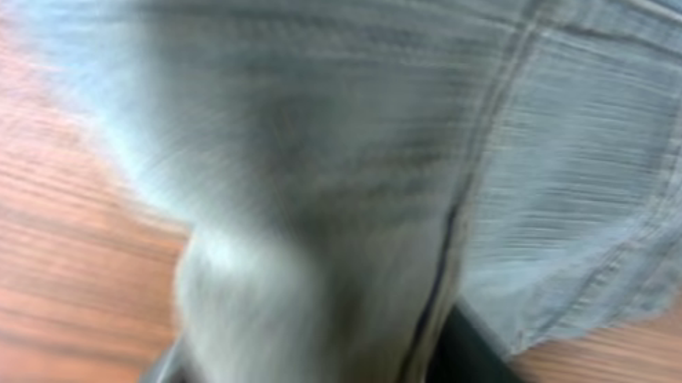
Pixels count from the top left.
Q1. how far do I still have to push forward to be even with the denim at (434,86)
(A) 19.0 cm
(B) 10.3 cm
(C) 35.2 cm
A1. B

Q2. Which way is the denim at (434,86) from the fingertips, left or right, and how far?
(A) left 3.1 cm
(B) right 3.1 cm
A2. B

